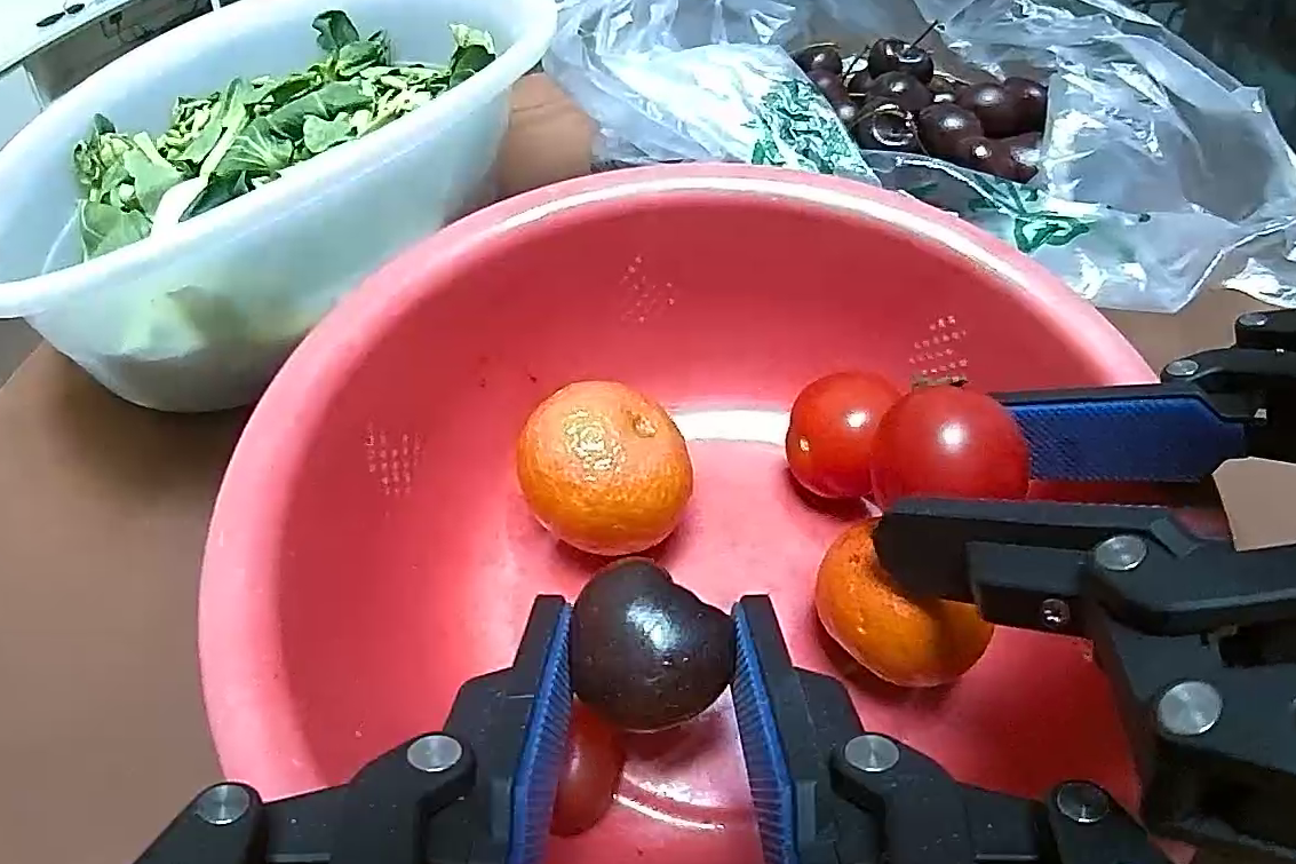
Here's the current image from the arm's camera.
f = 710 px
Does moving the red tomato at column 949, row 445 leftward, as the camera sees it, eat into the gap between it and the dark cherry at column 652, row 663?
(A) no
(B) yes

(B) yes

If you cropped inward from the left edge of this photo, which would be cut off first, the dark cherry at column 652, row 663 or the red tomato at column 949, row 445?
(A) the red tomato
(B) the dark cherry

(B) the dark cherry

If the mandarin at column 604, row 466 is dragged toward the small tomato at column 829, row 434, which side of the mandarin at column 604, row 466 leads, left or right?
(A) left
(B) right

(B) right

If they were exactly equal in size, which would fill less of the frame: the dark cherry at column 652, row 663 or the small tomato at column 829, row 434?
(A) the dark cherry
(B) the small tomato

(B) the small tomato

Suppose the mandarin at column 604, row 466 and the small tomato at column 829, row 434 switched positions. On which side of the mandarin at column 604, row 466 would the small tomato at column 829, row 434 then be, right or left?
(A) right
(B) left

(B) left

